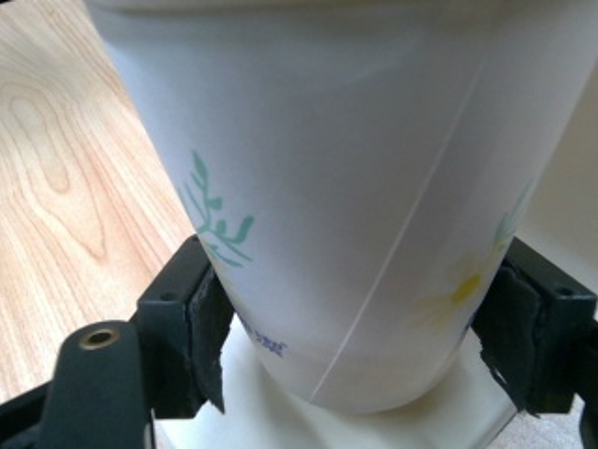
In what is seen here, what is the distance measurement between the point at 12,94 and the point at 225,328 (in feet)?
0.787

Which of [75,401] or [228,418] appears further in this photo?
[228,418]

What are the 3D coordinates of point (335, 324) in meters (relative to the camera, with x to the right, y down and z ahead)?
(0.006, 0.015, 0.061)

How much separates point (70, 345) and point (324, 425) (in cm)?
6.2

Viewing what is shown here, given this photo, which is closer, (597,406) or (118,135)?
(597,406)

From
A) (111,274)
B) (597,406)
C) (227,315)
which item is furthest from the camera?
(111,274)

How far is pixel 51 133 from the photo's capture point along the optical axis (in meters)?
0.212

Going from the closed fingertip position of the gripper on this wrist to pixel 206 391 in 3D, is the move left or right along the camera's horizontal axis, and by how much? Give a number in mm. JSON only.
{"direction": "left", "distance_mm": 29}

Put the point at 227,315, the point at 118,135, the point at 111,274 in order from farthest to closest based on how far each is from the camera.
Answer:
the point at 118,135 > the point at 111,274 > the point at 227,315

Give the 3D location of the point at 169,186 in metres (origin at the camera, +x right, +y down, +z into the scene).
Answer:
(-0.056, -0.016, 0.176)

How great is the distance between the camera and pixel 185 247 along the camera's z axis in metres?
0.088

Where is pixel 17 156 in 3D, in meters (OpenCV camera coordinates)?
(-0.137, -0.033, 0.202)

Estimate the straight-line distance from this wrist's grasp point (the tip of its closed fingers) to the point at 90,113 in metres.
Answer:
0.178

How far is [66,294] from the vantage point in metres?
0.146

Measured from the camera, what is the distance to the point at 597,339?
0.214ft

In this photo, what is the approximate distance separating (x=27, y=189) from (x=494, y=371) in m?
0.198

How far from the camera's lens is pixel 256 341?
0.075m

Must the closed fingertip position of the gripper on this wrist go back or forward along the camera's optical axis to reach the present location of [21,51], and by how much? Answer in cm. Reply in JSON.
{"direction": "forward", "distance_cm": 16.8}

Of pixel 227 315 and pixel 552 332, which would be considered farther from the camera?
pixel 227 315

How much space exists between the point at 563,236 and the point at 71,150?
208 millimetres

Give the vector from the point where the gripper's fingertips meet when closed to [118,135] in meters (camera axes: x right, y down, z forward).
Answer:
(-0.102, -0.051, 0.093)

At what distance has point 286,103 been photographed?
0.038 m

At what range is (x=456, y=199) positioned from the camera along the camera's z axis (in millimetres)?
46

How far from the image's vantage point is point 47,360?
130 millimetres

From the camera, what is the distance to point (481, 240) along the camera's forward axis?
0.173ft

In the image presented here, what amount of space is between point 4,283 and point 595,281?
0.620ft

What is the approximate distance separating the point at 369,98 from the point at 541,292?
52mm
